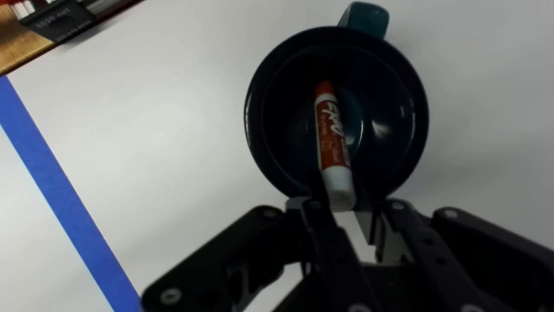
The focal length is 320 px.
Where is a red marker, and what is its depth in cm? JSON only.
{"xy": [329, 130], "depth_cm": 16.9}
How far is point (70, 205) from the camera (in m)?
0.259
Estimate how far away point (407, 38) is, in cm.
26.6
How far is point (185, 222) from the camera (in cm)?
26.3
